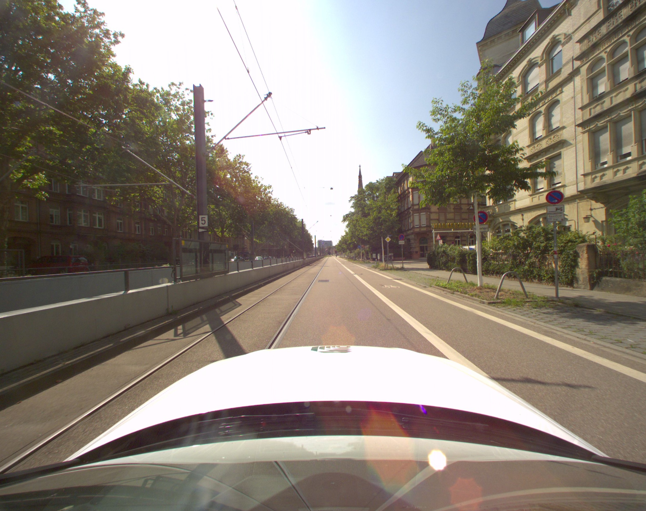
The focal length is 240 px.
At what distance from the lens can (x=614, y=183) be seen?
37.5 feet

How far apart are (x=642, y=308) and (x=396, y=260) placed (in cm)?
3668

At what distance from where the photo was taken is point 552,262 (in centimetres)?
971

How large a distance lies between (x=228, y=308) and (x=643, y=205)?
16.2m

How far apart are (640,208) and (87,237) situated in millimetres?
48033

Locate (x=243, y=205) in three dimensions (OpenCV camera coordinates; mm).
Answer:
(-14964, -8559, 43216)

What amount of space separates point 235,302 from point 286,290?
9.06ft

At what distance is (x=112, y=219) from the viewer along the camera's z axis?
3541 centimetres

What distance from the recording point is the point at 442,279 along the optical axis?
42.7 feet

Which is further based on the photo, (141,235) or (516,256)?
(141,235)

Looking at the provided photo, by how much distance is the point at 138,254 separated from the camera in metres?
33.1

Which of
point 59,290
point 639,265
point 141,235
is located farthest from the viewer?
point 141,235

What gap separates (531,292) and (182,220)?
3435 centimetres

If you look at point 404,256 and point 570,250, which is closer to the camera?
point 570,250

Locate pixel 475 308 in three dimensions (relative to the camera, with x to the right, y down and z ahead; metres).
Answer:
(4.02, 1.46, 6.56)

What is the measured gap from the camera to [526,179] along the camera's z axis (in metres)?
8.04

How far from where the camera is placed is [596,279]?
26.1 ft

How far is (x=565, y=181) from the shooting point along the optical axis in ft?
48.8

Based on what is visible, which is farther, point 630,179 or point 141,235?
point 141,235

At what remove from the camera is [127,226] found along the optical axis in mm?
38343

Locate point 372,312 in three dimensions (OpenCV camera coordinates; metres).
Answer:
(1.17, 1.51, 6.35)

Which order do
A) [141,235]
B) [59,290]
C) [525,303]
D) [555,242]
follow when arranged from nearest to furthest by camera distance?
[525,303] → [555,242] → [59,290] → [141,235]

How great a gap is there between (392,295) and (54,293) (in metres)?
14.3
